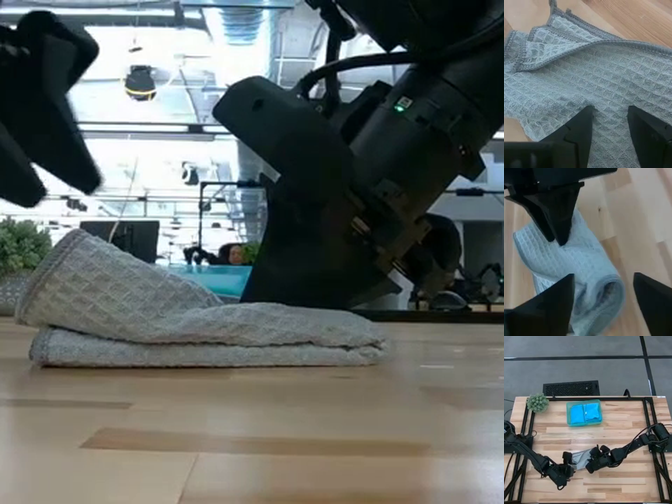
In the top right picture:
The horizontal and vertical correction to target the cloth at (609, 126) is 0 mm to the left and 13 mm down.
